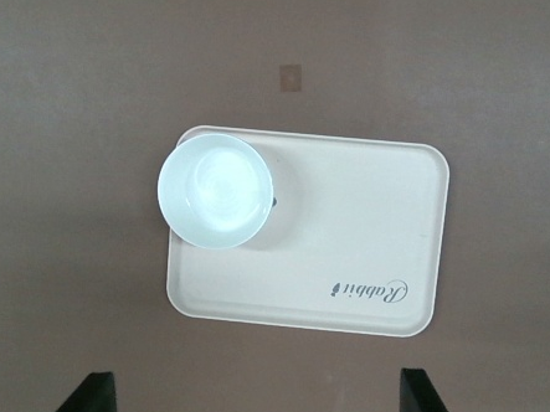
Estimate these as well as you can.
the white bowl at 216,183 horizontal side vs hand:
Left.
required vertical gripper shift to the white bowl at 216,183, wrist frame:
Up: 4.6 cm.
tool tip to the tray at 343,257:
39.2 cm.
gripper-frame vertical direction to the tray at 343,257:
Down.
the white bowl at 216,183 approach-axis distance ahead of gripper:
37.3 cm.
